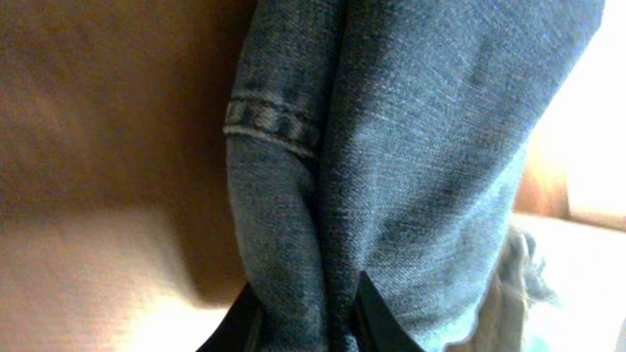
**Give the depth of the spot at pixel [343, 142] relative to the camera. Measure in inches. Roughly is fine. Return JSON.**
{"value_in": 3}

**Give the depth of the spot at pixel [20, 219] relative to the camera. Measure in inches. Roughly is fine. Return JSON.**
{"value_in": 3}

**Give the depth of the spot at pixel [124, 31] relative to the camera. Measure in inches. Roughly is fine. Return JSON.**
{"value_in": 3}

